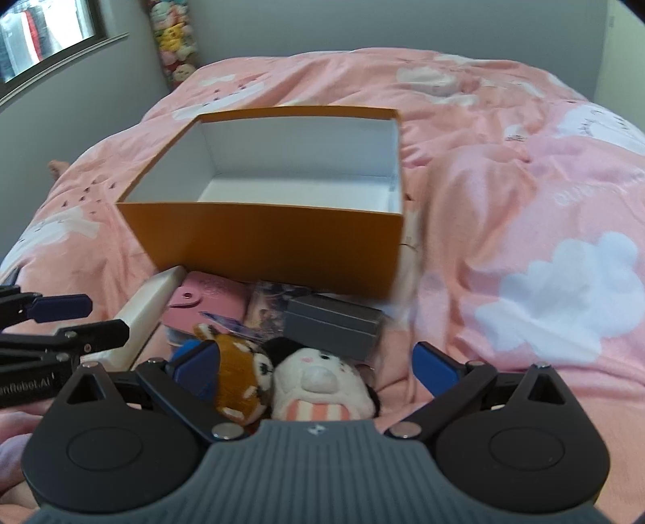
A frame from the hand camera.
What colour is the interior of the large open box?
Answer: The interior of the large open box is white.
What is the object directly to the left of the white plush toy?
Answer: It is an orange-brown plush toy.
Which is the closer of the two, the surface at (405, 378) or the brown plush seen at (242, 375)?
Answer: The brown plush seen at (242, 375).
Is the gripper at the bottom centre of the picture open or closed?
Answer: The gripper is open.
